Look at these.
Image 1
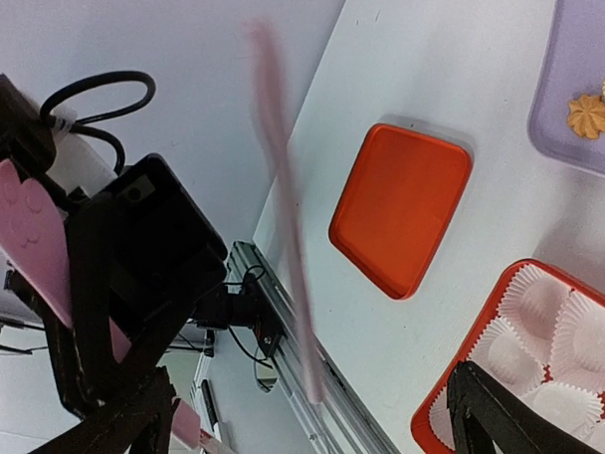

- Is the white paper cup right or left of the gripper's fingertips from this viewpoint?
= right
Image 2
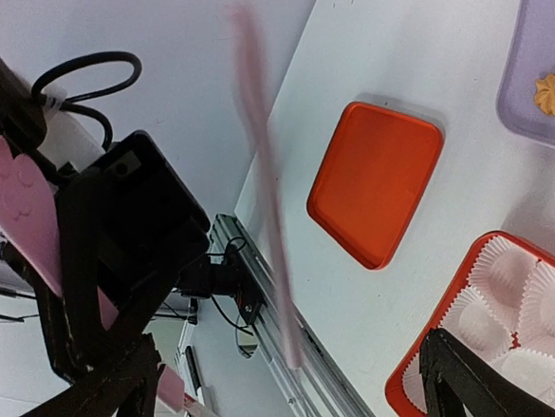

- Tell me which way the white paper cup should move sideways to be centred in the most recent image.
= left
